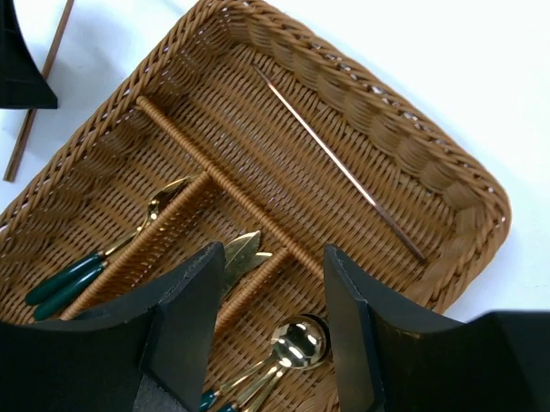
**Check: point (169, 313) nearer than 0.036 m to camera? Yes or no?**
no

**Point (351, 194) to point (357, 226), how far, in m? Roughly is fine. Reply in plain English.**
I get 0.03 m.

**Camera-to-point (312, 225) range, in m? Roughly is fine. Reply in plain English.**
Around 0.30 m.

